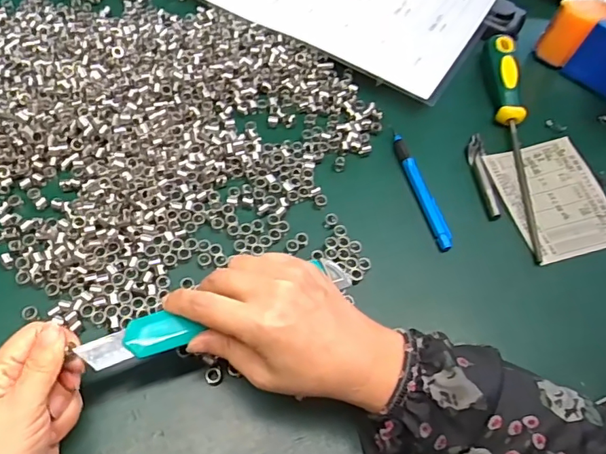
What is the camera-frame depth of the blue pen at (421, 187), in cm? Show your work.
Opposite edges: (395, 134), (449, 250)
True size parallel to the image plane: about 11.0 cm
Size in pixels = sqrt((449 - 395)^2 + (250 - 134)^2) = 128 px
Focal length: about 500 px
Depth = focal length * true size / size in pixels = 500 * 11.0 / 128 = 43.0 cm
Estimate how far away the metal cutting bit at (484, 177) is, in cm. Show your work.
Opposite edges: (471, 135), (495, 220)
True size parallel to the image plane: about 7.7 cm
Size in pixels = sqrt((495 - 471)^2 + (220 - 135)^2) = 88 px
Depth = focal length * true size / size in pixels = 500 * 7.7 / 88 = 43.8 cm
